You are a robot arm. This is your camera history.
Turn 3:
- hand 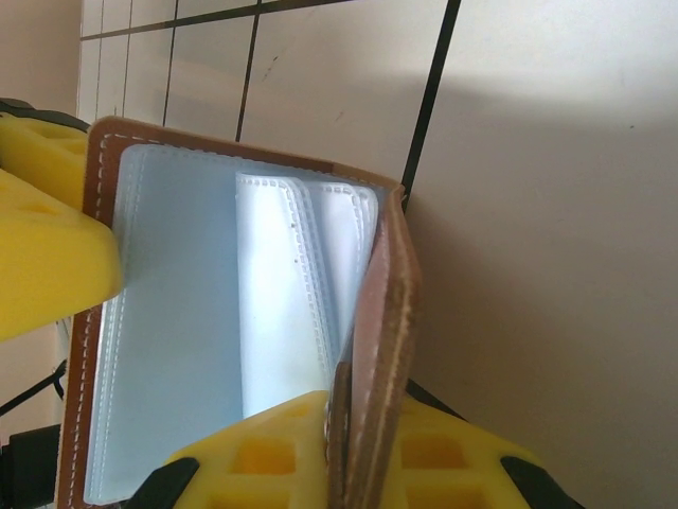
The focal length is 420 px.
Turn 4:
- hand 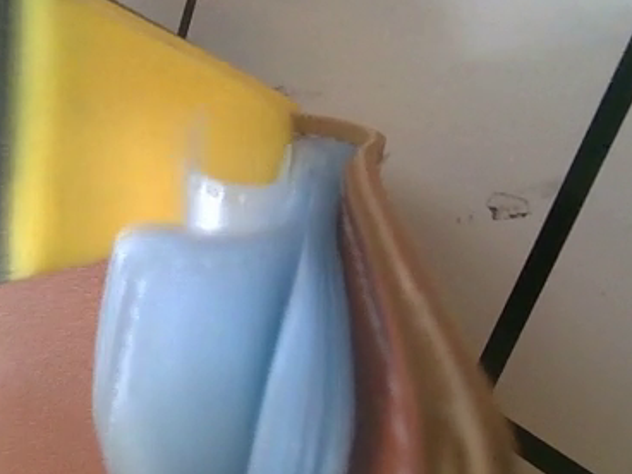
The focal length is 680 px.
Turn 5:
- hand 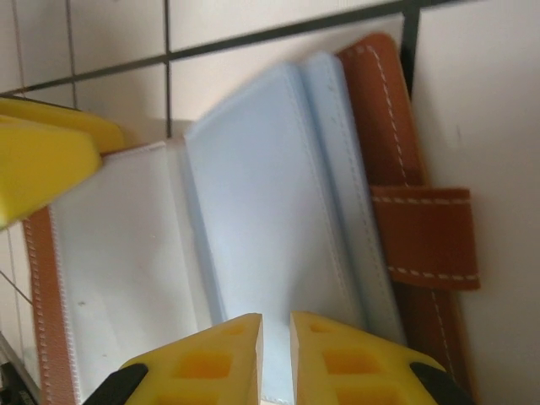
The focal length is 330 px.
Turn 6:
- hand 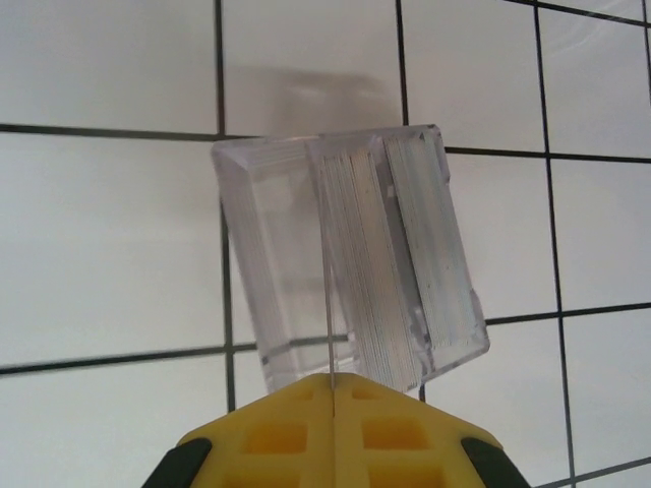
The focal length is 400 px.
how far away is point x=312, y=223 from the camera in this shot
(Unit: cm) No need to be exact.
20 cm
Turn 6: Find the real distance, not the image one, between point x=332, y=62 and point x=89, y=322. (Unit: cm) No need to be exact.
17 cm
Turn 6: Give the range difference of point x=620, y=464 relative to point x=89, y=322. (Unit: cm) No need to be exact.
8 cm
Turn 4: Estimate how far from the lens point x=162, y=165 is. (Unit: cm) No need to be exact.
8 cm
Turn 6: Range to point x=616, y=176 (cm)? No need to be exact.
27 cm
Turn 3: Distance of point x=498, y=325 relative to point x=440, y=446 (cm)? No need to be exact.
3 cm
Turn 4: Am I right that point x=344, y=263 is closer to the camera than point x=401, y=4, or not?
yes
